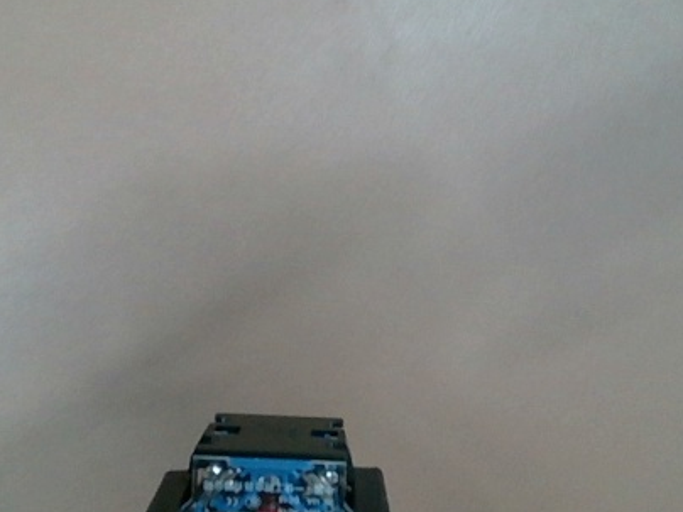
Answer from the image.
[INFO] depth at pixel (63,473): 31.9 cm
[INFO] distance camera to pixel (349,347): 30.9 cm
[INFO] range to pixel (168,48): 27.9 cm
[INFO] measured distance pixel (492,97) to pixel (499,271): 7.8 cm
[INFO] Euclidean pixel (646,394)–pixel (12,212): 31.0 cm
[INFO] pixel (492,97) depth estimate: 28.7 cm
